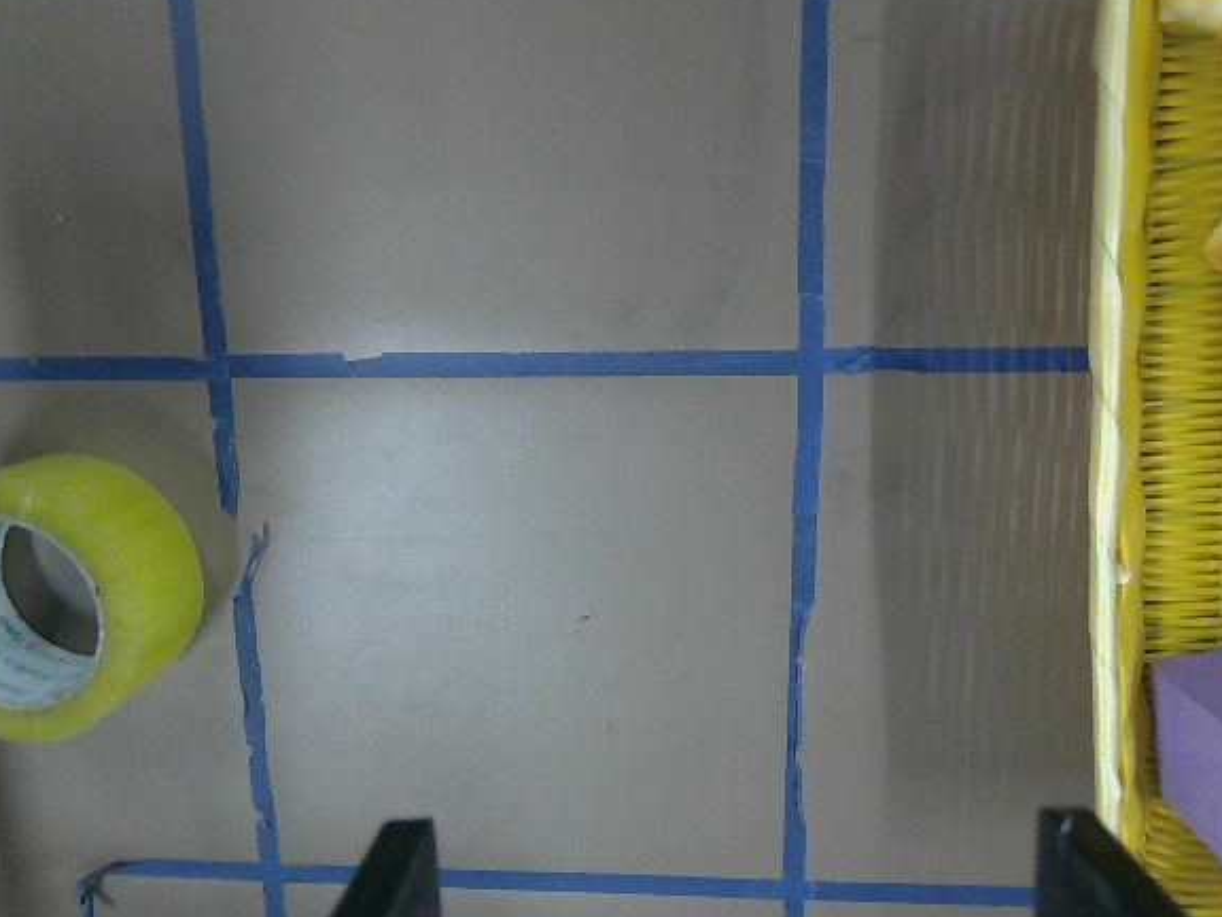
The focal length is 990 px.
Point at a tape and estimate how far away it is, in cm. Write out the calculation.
Location: (85, 506)
Opposite edges: (89, 457), (89, 727)
Size in the image = 727 - 457 = 270 px
Real size ≈ 11.2 cm
Distance = focal length × real size / size in the image = 990 × 11.2 / 270 = 41.1 cm
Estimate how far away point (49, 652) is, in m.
0.438
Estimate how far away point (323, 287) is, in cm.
39.7
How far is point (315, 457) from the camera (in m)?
0.415
